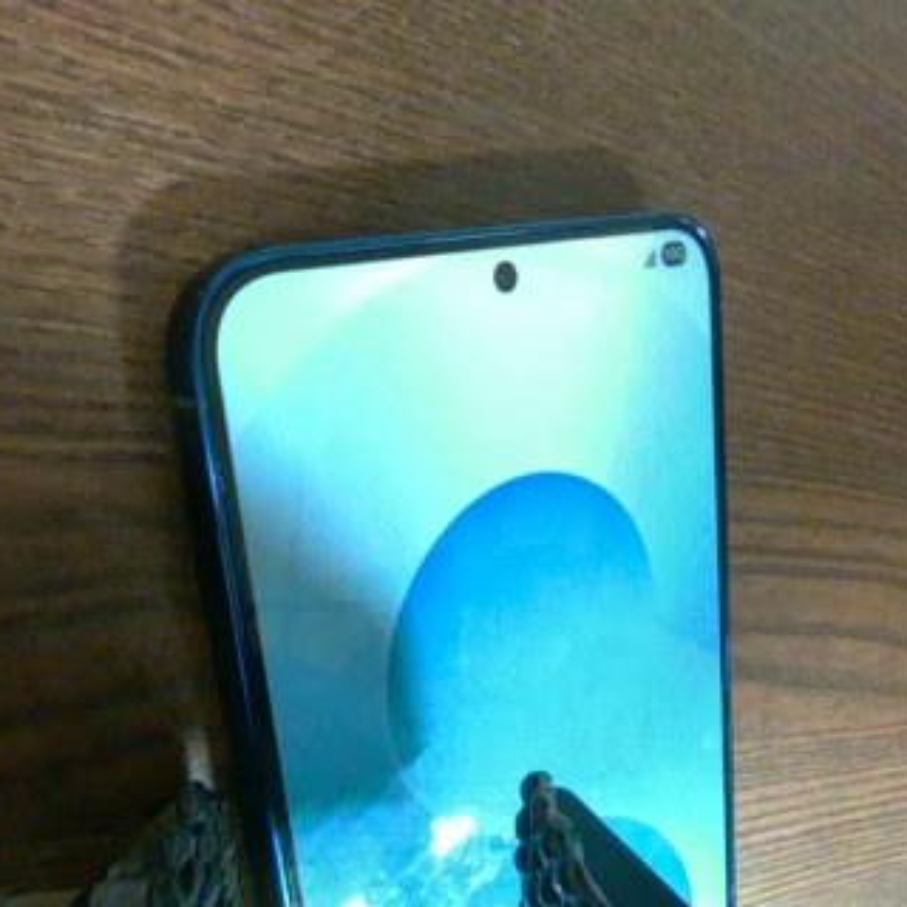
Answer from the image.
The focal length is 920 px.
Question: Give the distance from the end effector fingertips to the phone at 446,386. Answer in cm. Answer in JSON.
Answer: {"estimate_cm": 4.8}

